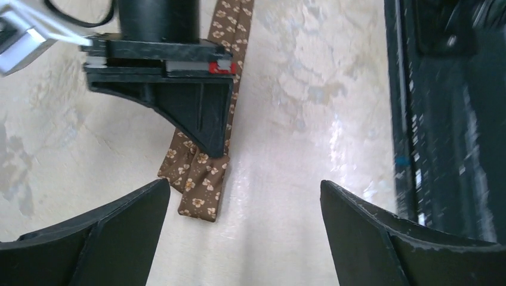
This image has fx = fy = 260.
estimated depth of the fabric at (194, 172) (centimetres) = 24.1
sideways alignment to the fabric at (194, 172) (centimetres; use signs: + is right) = -5.1
